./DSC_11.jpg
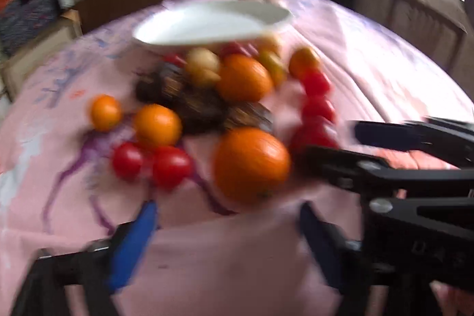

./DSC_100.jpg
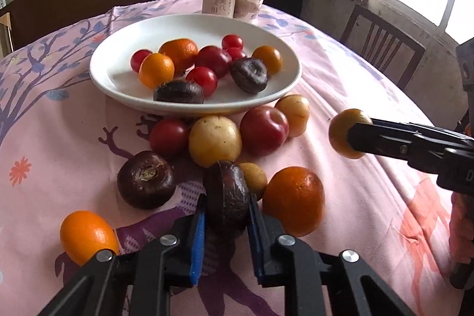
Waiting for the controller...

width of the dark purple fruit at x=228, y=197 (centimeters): 2
